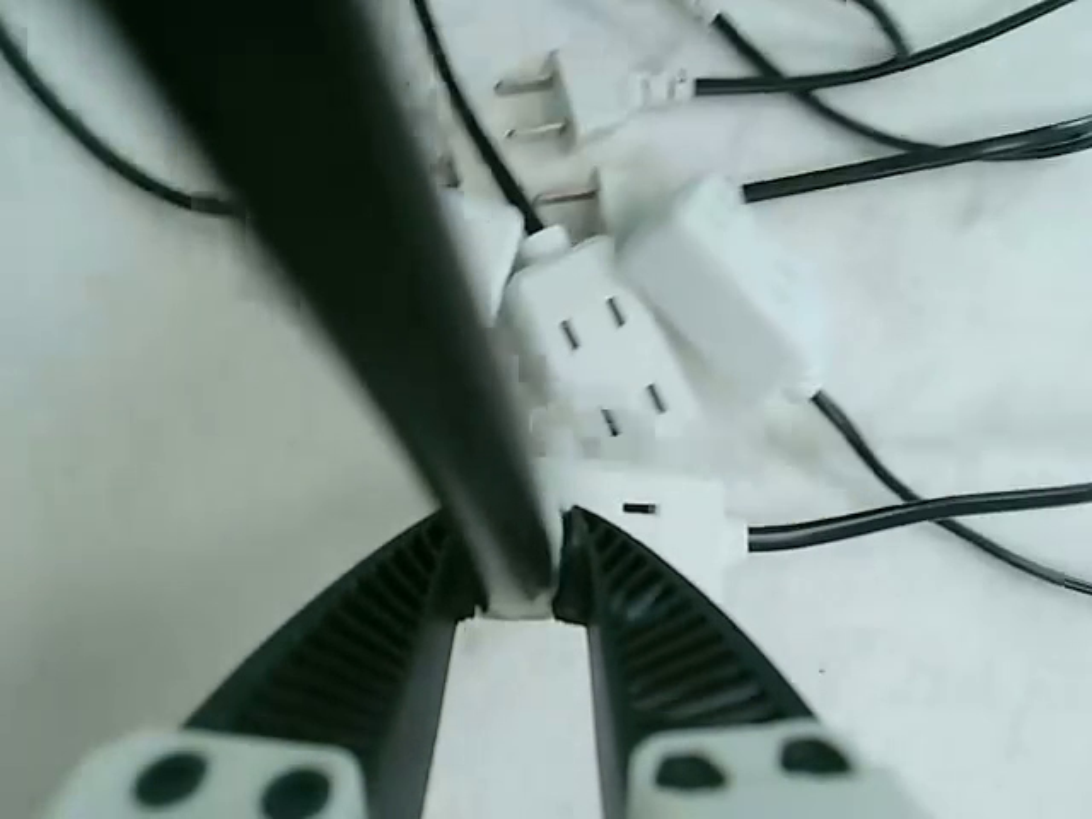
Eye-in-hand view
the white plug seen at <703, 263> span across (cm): 3.0
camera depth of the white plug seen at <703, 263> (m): 0.176
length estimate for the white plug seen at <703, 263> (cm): 5.5
